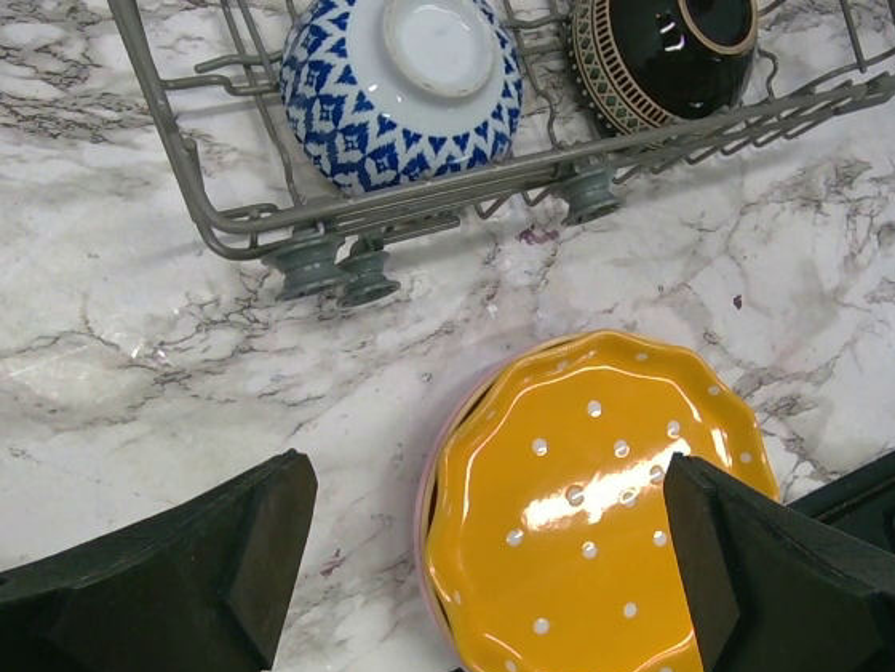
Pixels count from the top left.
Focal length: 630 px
Q: Should a rope on the dark bowl at <656, 63> be pulled leftwards to centre it in the frame?
(A) no
(B) yes
A: (B)
Q: Which half of the picture (right or left) would you mask so that the dark bowl at <656, 63> disappears?
(A) right
(B) left
A: (A)
